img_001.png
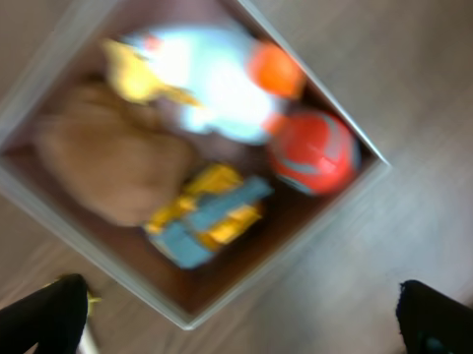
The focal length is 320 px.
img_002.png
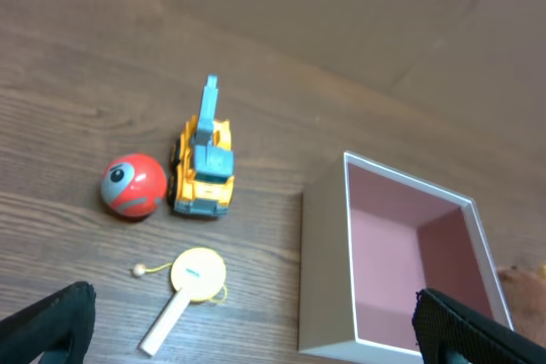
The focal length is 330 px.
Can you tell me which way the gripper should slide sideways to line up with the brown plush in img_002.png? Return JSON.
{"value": "right"}

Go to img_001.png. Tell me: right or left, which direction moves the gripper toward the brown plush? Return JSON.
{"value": "left"}

